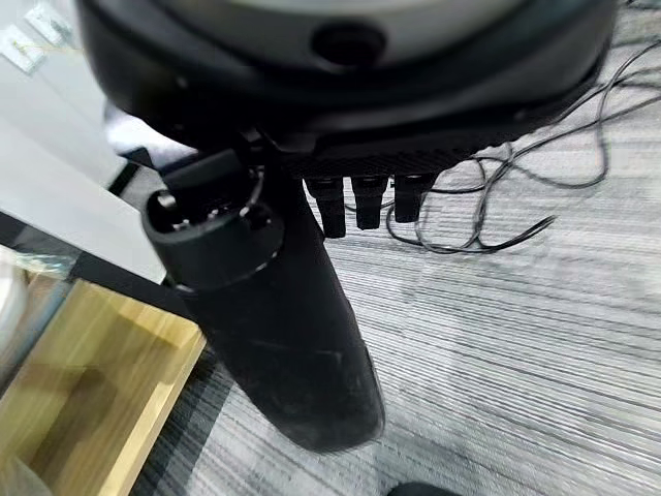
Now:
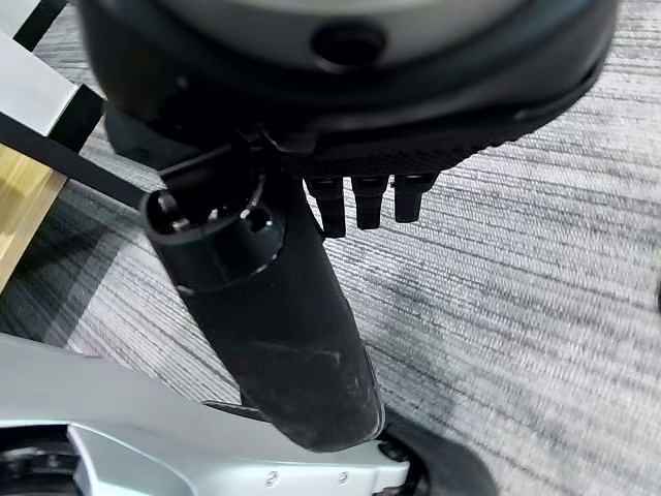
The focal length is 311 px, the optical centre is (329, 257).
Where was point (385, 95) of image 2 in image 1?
on the gripper
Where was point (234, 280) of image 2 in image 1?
on the gripper
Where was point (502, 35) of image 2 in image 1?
on the gripper
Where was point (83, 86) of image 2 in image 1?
hidden
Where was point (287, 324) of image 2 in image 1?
on the gripper
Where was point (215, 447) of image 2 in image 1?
out of view
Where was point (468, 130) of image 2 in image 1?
on the gripper
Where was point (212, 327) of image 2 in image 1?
on the gripper
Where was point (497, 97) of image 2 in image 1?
on the gripper
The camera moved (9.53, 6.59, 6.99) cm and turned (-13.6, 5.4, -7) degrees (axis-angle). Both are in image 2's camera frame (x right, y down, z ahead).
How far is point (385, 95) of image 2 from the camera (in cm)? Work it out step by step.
Match in image 1: it moves with the camera, so can't triangulate
Depth by eye ~ 4.6 cm
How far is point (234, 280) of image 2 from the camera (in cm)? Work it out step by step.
Match in image 1: it moves with the camera, so can't triangulate
Depth by eye ~ 6.0 cm
